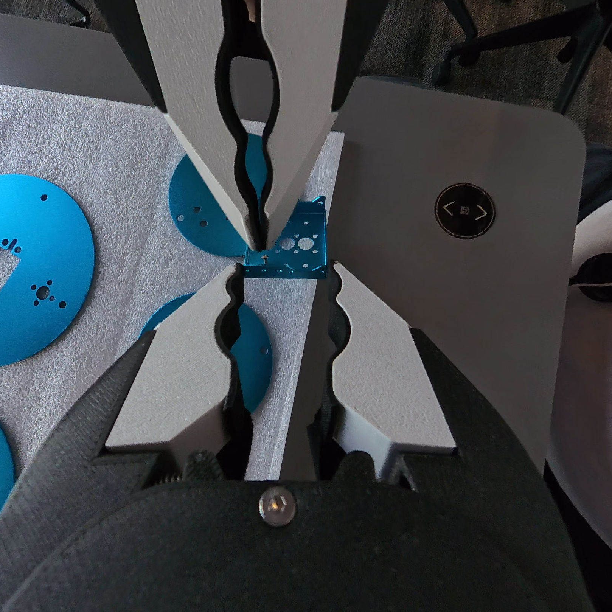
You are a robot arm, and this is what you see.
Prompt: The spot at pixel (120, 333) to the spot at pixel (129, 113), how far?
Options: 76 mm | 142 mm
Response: 142 mm

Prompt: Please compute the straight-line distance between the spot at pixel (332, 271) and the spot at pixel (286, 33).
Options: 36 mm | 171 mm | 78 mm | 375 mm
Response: 78 mm

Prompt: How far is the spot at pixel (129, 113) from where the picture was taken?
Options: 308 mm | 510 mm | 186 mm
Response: 186 mm

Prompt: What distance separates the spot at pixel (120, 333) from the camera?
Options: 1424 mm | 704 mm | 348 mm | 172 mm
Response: 172 mm

